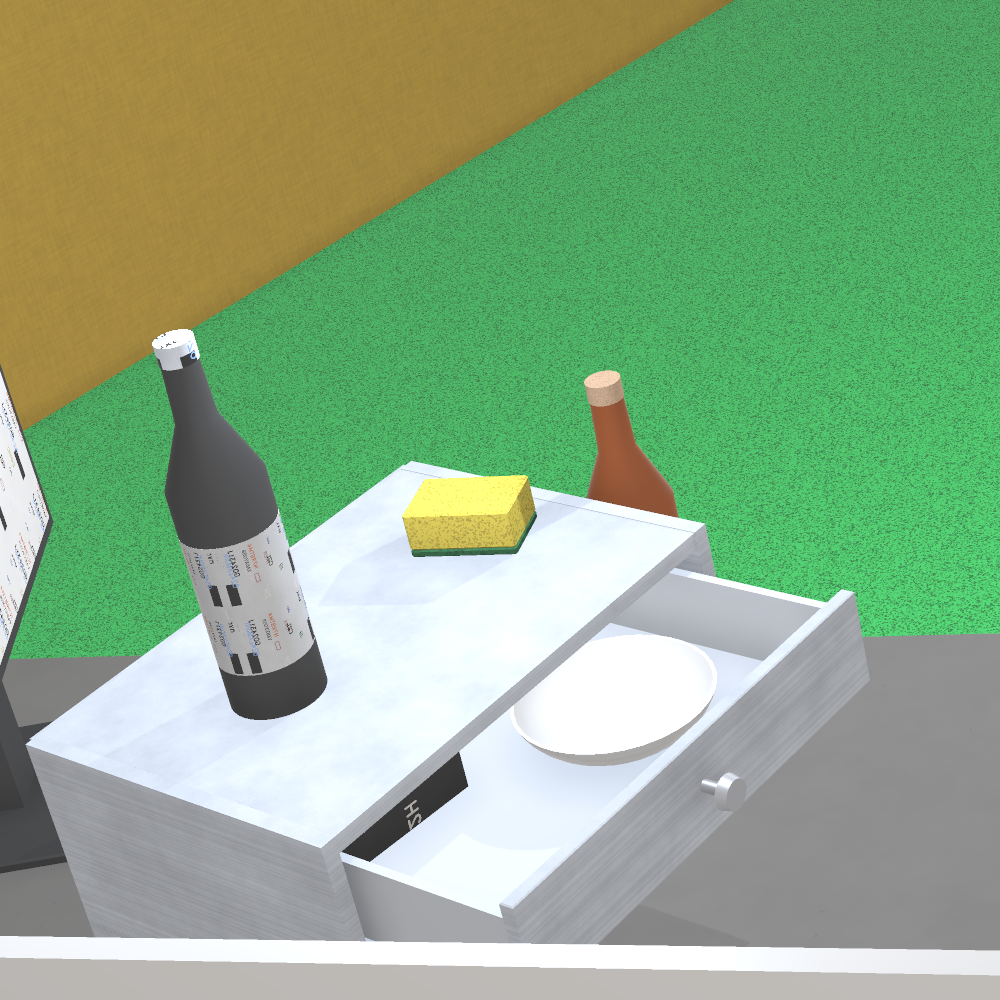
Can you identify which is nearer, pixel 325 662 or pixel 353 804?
pixel 353 804

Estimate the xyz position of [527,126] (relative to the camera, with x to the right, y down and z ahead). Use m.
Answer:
(0.060, -0.811, 5.788)

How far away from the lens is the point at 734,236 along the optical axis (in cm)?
504.1

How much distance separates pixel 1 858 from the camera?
2.276 meters

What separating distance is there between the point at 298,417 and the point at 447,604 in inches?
106.38

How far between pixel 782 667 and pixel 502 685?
205mm

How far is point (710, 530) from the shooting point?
13.428 ft

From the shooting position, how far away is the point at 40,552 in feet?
8.189

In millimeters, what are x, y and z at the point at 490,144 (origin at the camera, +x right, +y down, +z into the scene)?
(-20, -763, 5721)

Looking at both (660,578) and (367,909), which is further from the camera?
(660,578)

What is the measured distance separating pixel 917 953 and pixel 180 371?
720 millimetres

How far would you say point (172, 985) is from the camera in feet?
5.148

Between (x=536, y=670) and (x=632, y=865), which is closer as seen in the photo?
(x=632, y=865)

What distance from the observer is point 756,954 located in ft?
4.759

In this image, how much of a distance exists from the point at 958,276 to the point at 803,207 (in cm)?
49.4

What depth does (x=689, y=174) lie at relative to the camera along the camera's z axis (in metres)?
5.355

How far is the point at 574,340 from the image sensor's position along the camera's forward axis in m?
4.791
